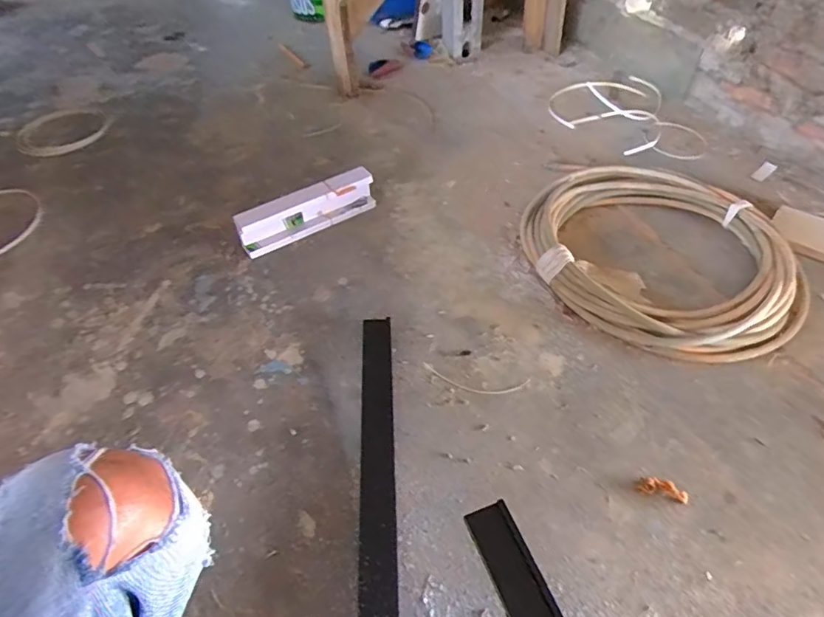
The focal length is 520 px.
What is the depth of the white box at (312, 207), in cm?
101.6
